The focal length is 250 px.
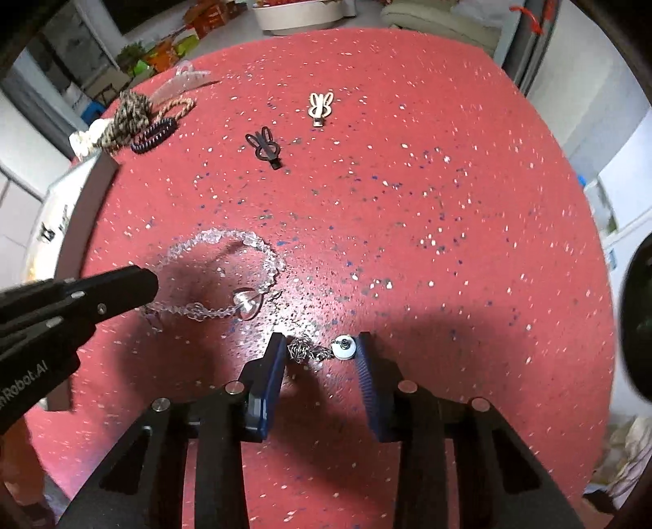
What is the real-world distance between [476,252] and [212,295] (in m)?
0.168

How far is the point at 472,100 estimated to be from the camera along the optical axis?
17.7cm

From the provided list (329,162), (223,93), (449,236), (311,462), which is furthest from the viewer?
(223,93)

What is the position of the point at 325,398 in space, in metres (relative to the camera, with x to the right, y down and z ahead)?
(0.003, 0.064, 0.122)

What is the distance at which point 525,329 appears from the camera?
0.116m

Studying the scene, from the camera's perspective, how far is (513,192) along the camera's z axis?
0.143 metres

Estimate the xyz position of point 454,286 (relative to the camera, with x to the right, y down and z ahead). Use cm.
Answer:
(7.8, 0.5, 13.1)

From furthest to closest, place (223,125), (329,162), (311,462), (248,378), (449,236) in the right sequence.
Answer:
(223,125), (329,162), (449,236), (311,462), (248,378)

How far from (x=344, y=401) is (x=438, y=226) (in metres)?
0.117

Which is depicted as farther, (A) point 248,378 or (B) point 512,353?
(B) point 512,353

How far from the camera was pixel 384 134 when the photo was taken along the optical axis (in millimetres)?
168

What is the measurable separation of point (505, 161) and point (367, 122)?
0.404 ft

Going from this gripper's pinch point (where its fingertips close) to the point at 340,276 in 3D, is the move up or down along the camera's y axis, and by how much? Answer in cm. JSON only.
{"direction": "up", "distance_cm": 3.7}

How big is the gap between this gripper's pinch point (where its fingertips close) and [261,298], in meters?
0.044

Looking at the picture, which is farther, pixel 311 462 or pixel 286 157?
pixel 286 157

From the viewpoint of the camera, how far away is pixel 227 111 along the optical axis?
201mm

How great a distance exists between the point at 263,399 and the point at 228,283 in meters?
0.089

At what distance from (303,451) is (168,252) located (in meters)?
0.160

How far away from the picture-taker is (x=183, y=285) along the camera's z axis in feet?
0.492

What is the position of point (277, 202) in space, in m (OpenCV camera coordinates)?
(-0.028, -0.049, 0.159)

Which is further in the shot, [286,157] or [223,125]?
[223,125]

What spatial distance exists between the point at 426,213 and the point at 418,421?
0.125m

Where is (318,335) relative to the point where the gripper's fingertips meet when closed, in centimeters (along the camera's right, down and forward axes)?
(-0.2, -0.5, 0.3)

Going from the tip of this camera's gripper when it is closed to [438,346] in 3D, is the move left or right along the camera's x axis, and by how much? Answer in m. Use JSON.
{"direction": "right", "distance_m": 0.064}

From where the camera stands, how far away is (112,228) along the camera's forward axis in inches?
7.01

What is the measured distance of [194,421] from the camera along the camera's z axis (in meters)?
0.066

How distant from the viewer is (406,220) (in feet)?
0.477
